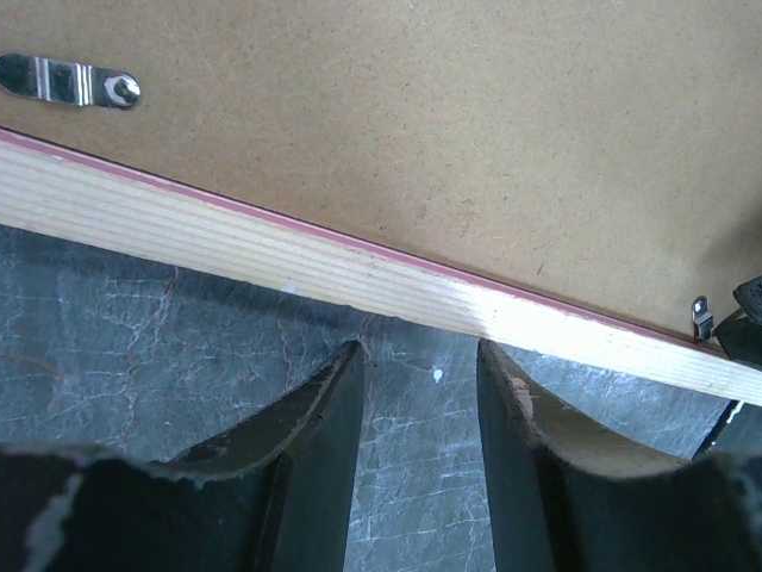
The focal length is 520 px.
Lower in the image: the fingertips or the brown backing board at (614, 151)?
the fingertips
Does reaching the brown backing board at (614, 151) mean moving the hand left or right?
right
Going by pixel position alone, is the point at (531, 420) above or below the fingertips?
below
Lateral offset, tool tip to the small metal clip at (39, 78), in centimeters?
7.0 cm left
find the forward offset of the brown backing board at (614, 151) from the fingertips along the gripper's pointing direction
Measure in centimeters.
4.6 cm
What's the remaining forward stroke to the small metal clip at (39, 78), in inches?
0.4 in
